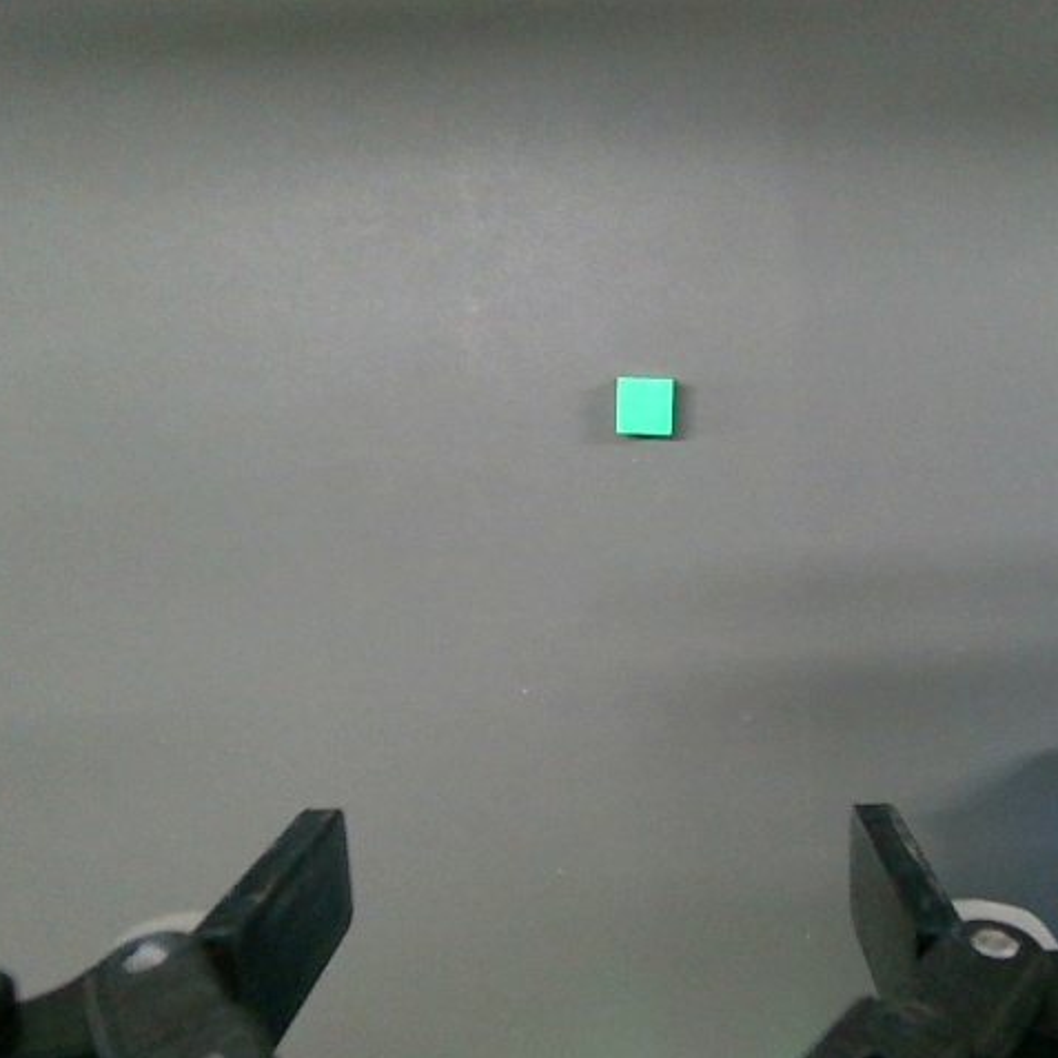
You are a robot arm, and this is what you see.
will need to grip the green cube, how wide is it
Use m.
0.040 m.

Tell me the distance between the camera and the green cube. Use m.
0.547 m.

